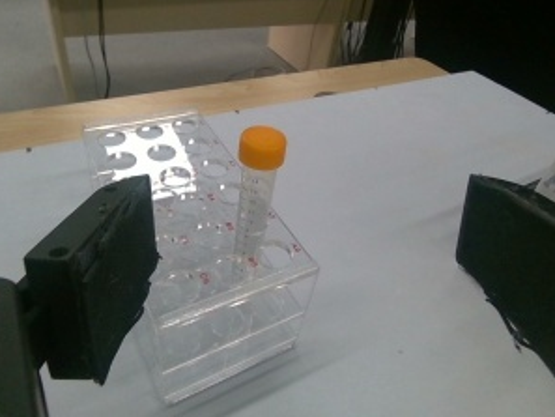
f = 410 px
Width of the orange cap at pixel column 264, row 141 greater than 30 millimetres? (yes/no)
no

